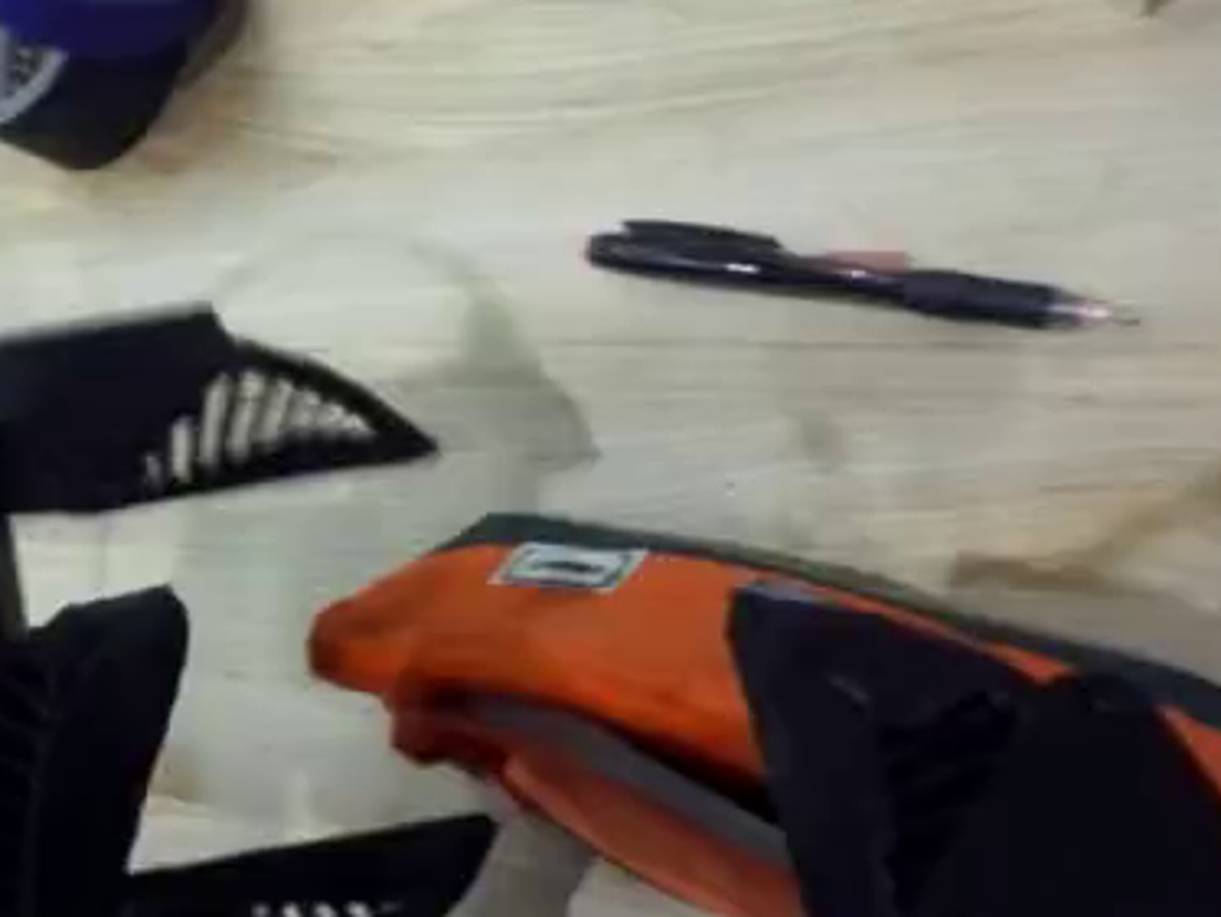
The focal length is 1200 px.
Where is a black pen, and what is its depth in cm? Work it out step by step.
Pixel: (713, 256)
Edges: (593, 239), (1136, 316)
Size in pixels = sqrt((1136 - 593)^2 + (316 - 239)^2) = 548 px
Actual size ≈ 14.3 cm
Distance = focal length * actual size / size in pixels = 1200 * 14.3 / 548 = 31.3 cm
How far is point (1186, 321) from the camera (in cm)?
28.0
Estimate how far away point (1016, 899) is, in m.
0.114
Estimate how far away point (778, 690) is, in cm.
16.1
